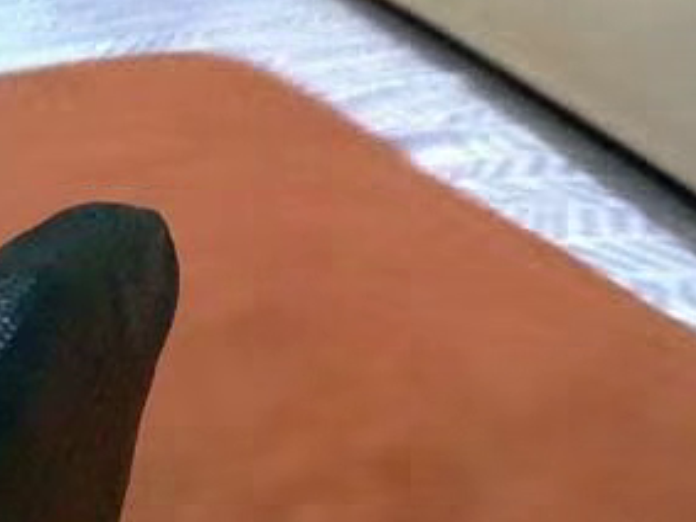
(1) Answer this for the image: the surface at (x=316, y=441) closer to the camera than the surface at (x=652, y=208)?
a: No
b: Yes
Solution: b
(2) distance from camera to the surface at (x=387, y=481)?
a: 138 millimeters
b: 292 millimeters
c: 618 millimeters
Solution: b
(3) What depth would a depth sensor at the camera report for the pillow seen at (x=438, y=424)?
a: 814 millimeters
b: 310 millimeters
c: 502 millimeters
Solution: b
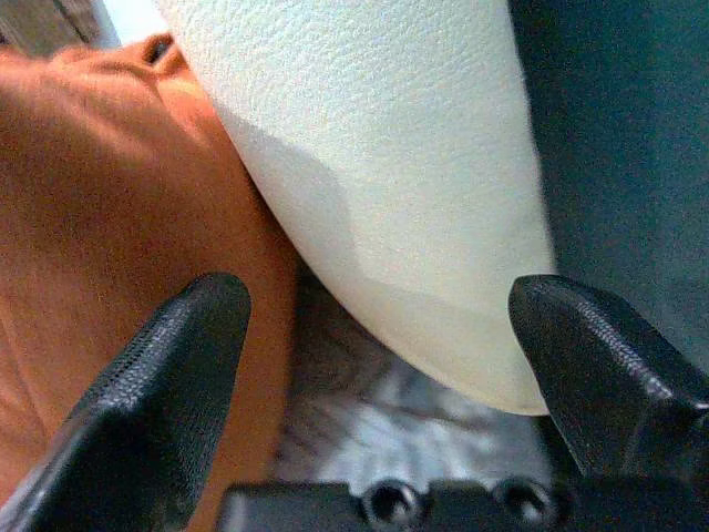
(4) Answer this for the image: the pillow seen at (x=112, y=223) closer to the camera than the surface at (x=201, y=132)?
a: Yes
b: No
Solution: a
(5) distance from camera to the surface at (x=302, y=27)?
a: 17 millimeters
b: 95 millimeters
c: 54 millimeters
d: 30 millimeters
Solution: b
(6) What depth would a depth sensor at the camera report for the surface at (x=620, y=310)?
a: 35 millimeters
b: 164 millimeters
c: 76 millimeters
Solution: c
